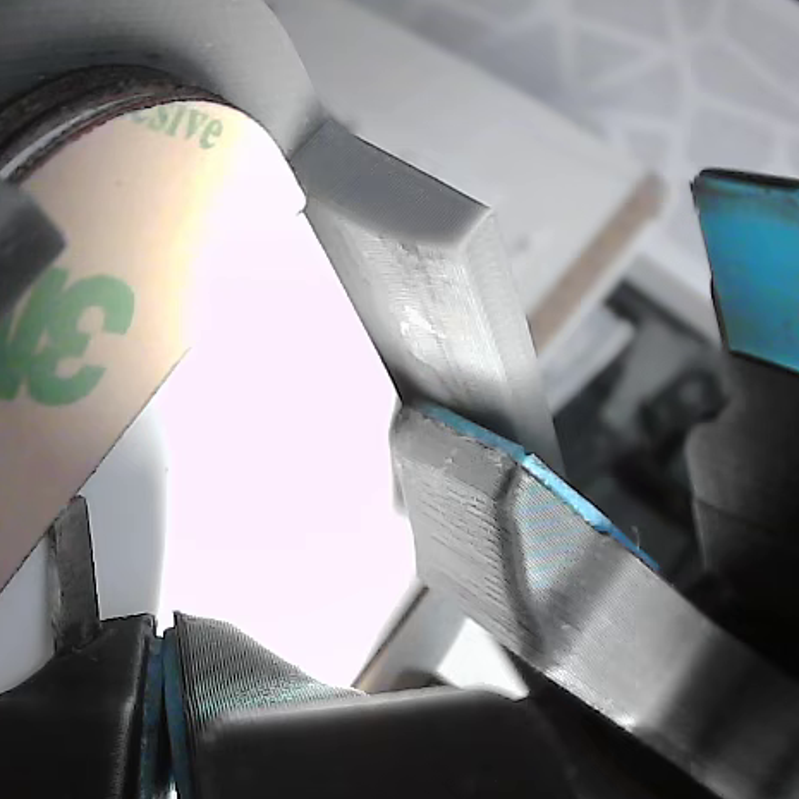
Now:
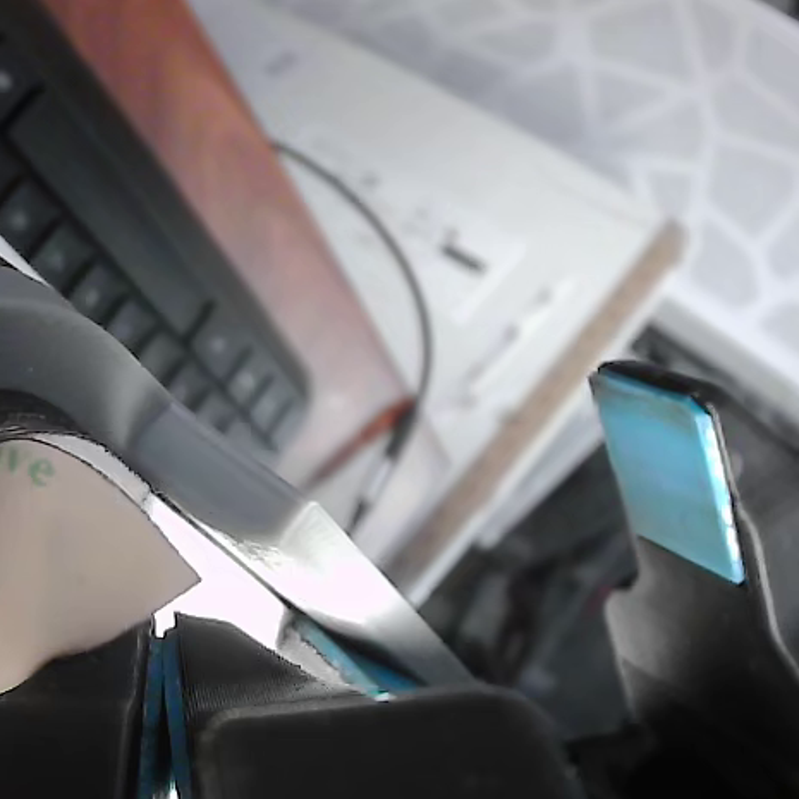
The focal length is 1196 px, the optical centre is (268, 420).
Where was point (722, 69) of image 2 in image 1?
[702, 31]
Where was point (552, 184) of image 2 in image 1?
[531, 137]
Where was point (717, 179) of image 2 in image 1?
[695, 139]
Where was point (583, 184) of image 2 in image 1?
[562, 138]
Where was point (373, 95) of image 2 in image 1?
[354, 44]
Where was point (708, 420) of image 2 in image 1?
out of view
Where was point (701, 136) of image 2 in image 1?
[680, 96]
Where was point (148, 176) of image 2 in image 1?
hidden
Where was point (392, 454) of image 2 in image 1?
hidden
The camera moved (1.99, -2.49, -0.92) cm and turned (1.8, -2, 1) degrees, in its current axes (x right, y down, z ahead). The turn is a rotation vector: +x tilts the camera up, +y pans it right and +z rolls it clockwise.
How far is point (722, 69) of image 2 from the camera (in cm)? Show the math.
Match in image 1: (702, 31)
Lens distortion: too large to triangulate
Estimated depth ≈ 201.0 cm
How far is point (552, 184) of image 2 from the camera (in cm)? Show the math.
Match in image 1: (531, 137)
Lens distortion: too large to triangulate
Estimated depth ≈ 173.1 cm
